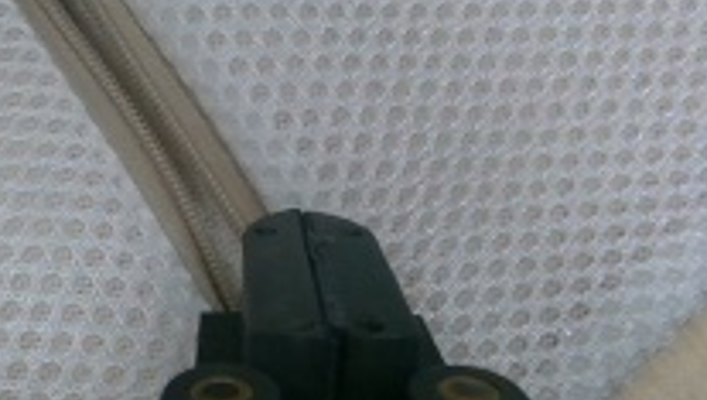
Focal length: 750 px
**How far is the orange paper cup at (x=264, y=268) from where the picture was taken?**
no orange paper cup in this image

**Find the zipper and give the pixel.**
(x=111, y=63)

